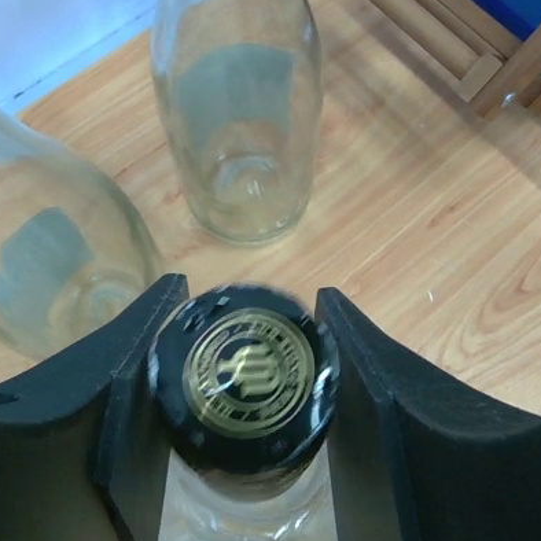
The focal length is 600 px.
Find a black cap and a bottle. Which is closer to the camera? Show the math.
Black cap: at (245, 359), depth ≈ 10.5 cm
Bottle: at (232, 37), depth ≈ 23.0 cm
Comparison: 10.5 < 23.0
Closer to the camera: black cap
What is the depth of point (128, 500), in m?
0.086
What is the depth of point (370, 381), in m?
0.086
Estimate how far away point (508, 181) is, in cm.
40.3
